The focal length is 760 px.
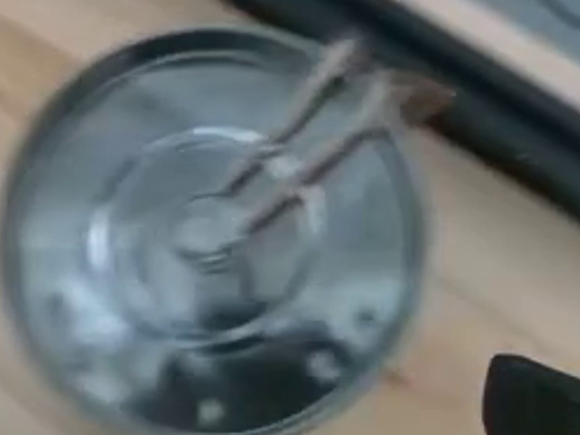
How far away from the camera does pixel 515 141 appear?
21.7 cm

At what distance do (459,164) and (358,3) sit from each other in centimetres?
5.4

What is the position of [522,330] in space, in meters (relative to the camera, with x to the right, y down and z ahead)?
(0.063, 0.032, 0.223)

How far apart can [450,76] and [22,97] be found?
0.125 m

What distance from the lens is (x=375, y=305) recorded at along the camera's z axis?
0.138 m

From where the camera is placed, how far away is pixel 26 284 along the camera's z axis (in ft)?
0.429

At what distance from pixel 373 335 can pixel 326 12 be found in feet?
0.381

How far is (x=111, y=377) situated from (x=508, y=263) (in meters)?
0.134

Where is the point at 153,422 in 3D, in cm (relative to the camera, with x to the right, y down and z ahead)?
(-2.4, 3.6, 12.9)

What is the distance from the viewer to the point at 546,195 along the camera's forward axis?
0.761ft

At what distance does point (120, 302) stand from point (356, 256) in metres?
0.043

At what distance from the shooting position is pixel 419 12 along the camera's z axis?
222mm

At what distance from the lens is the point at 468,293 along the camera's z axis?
0.736 ft

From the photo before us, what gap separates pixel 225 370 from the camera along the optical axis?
0.433 ft

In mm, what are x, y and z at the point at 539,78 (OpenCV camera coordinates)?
(66, -38, 225)

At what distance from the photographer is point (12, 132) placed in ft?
0.734

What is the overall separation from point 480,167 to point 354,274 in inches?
4.13

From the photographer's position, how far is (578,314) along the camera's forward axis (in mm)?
225
